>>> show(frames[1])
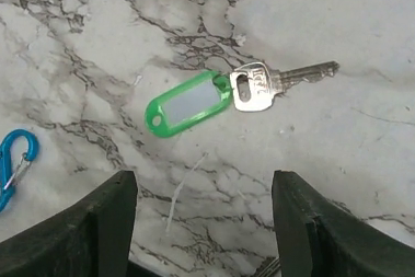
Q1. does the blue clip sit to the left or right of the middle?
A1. left

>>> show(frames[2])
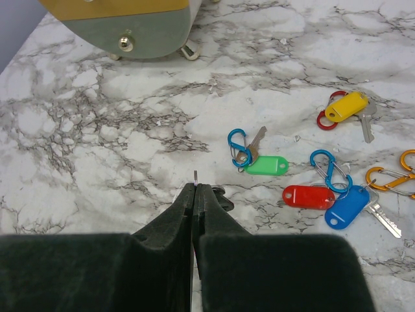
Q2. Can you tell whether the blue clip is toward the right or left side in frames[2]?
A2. right

